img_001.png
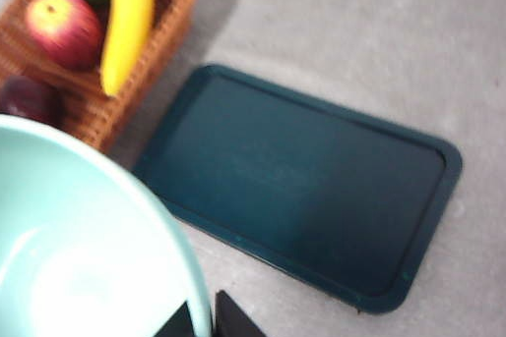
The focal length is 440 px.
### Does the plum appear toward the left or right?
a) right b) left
b

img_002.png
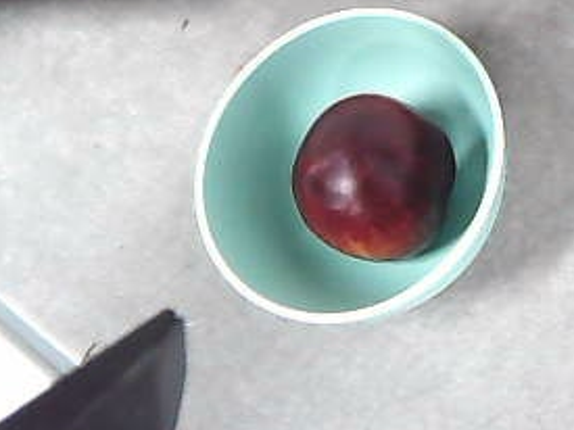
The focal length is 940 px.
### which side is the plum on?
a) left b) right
b

